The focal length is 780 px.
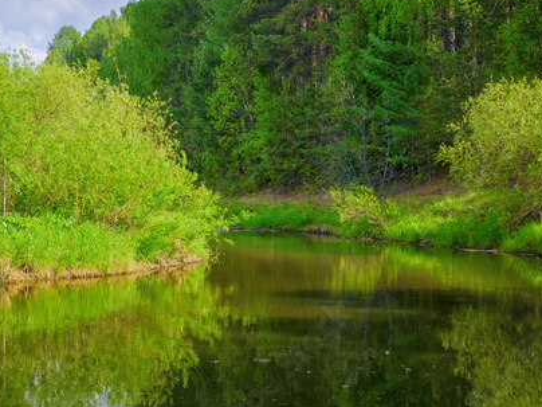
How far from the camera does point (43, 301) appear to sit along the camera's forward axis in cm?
1860

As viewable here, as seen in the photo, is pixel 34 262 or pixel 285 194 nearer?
pixel 34 262

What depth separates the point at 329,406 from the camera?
11.1m

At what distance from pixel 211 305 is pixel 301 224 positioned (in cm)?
2538

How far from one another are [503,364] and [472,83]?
27.7 meters

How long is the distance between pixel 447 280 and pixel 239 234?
19.7 meters

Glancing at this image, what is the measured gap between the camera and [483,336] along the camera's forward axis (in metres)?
15.8

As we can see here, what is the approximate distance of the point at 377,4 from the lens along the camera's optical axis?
45.1 meters

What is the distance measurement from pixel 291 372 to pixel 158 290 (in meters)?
9.15

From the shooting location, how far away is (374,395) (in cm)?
1168

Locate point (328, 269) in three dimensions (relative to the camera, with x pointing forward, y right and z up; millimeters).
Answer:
(26823, 1822, -2154)

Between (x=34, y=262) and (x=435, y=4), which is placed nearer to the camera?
(x=34, y=262)

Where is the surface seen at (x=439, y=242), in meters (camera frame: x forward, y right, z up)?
(34.62, 7.00, -1.58)

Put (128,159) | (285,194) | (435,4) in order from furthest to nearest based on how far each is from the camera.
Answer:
(285,194) → (435,4) → (128,159)

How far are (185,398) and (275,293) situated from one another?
10025 mm

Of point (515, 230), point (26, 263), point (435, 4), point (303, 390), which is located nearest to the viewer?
point (303, 390)

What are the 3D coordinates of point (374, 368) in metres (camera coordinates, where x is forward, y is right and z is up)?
(13.29, 1.64, -2.66)

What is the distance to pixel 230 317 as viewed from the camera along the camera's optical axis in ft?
57.5

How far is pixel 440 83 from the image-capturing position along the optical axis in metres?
41.7

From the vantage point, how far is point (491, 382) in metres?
12.6

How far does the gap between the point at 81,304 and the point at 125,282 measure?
4213mm

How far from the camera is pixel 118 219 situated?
2626 cm

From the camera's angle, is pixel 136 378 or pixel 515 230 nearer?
pixel 136 378
